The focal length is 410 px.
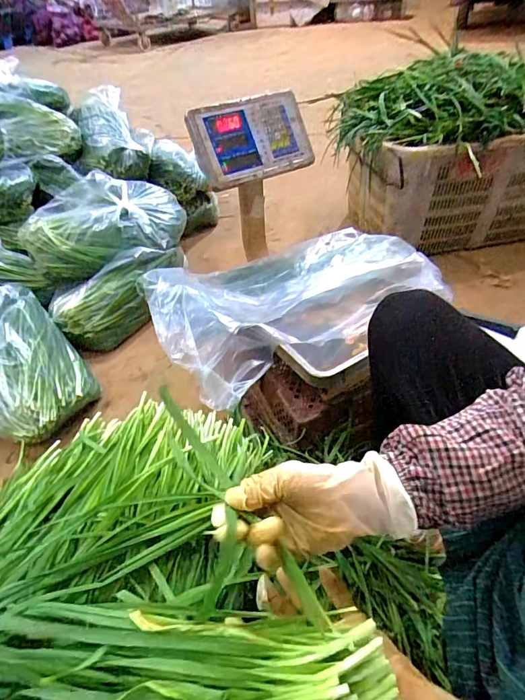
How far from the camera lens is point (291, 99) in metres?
0.874

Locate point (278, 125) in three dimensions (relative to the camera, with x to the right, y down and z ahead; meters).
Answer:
(0.033, -0.471, 0.861)

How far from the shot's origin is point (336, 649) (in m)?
0.293

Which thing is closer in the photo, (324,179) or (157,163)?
(157,163)

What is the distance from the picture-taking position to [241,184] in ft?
2.836

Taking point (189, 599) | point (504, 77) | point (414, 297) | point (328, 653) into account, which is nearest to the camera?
point (328, 653)

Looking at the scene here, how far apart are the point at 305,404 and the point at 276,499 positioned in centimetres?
45.6

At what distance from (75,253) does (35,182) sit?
0.297m

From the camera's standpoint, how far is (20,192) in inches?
47.93

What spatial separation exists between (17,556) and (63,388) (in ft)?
1.553

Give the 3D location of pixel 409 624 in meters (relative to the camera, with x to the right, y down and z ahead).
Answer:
(0.214, 0.400, 0.597)

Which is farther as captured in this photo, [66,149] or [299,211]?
[299,211]

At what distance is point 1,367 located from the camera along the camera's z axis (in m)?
0.917

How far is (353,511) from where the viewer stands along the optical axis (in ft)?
1.082

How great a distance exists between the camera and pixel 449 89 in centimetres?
109.8

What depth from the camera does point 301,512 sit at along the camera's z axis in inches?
13.43

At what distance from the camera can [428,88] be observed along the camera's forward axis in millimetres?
1127

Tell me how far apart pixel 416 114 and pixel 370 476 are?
3.663 feet

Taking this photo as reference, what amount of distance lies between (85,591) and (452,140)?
3.989ft

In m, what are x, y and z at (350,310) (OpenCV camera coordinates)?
(0.177, -0.079, 0.824)

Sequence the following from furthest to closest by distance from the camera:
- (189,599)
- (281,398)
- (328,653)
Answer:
(281,398) > (189,599) > (328,653)

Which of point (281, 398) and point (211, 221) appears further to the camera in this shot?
point (211, 221)

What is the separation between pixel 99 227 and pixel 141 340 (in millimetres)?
340
